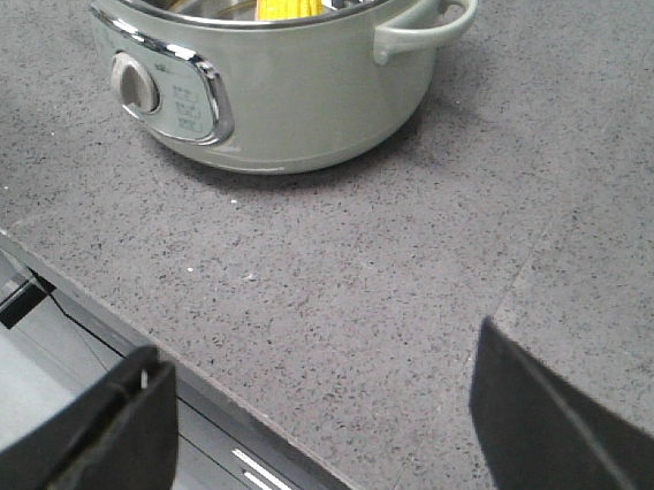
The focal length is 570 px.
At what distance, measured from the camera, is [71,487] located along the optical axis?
0.239ft

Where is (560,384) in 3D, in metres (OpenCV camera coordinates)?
(0.037, 0.022, 0.093)

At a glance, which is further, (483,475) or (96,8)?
(96,8)

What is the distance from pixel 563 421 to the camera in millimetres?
82

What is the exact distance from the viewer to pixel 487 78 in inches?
19.18

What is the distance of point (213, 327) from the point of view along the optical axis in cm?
34.7

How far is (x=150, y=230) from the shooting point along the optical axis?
1.283 ft

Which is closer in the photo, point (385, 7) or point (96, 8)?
point (385, 7)

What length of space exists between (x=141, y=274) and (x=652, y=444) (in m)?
0.337

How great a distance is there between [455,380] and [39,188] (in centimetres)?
32.1

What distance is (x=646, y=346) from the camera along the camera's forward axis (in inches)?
13.38

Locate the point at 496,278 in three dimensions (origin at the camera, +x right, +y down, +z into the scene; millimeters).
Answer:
(108, 22, 367)

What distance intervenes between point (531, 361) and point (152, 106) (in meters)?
0.303

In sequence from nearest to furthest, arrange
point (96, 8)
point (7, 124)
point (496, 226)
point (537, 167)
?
point (96, 8)
point (496, 226)
point (537, 167)
point (7, 124)

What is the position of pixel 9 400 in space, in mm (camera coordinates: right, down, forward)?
(-679, 333, 1214)

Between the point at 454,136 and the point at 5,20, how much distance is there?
45.0 centimetres

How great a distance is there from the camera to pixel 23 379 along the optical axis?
1243mm

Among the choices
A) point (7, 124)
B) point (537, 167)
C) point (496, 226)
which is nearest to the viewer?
point (496, 226)

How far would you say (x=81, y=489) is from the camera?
0.248 ft

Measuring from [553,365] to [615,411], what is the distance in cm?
3.7

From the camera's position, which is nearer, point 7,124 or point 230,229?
point 230,229

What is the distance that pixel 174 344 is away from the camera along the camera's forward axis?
1.117 feet

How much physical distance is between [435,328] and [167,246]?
184 mm
